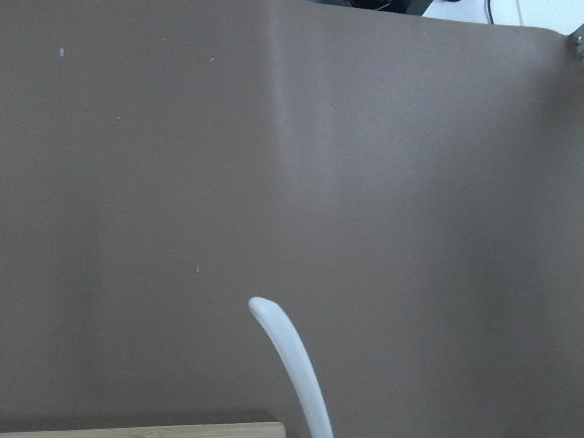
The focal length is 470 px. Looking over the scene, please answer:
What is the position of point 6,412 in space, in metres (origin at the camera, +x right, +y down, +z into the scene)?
(-0.176, 0.120, 0.288)

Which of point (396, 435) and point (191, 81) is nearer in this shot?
point (396, 435)

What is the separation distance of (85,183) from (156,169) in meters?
0.05

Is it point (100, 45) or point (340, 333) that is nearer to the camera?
point (340, 333)

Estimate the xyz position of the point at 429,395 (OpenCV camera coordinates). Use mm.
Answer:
(101, 130, 343)

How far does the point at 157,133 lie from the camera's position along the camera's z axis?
36.2 cm

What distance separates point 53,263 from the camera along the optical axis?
0.32m

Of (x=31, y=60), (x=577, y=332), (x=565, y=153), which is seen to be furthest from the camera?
(x=565, y=153)

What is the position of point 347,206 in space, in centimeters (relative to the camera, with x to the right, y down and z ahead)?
(4.4, -1.0, 37.5)

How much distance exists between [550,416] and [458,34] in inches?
13.52

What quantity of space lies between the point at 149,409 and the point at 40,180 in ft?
0.58

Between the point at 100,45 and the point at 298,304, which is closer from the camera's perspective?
the point at 298,304

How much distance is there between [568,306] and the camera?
1.273 ft

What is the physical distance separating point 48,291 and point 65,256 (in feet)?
0.08

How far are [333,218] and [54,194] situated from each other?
0.669ft

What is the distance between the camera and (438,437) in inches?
13.22

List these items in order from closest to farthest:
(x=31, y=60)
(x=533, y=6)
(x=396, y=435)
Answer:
(x=396, y=435) → (x=31, y=60) → (x=533, y=6)

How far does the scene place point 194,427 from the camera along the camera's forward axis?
0.962ft

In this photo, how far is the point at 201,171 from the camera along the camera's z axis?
0.36 meters

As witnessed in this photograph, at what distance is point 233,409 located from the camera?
315 mm

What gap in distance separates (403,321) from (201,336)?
152mm

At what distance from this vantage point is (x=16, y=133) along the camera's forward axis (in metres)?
0.34

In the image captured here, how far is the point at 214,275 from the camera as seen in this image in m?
0.34
